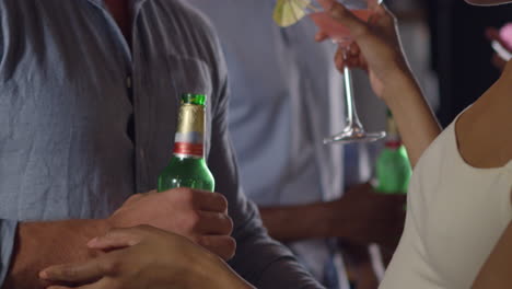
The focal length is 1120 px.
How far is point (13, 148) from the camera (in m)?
1.10
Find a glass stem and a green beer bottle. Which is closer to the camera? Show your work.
Glass stem: at (349, 93), depth: about 147.1 cm
Green beer bottle: at (188, 149), depth: about 103.7 cm
Depths: 103.7 < 147.1
Answer: green beer bottle
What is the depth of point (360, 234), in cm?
160.5
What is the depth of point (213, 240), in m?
1.05
